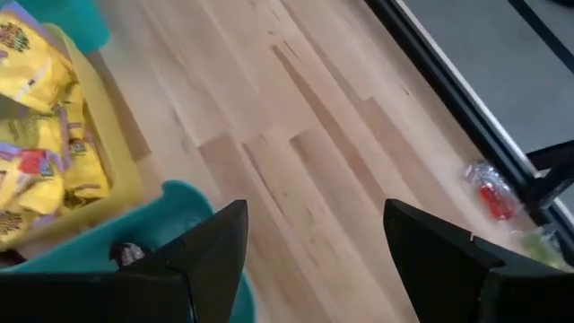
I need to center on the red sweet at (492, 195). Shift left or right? The red sweet at (492, 195)? right.
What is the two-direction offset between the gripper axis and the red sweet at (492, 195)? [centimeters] It's 21.0 cm right and 9.1 cm down.
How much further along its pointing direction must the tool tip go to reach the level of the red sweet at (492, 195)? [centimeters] It's 19.1 cm.
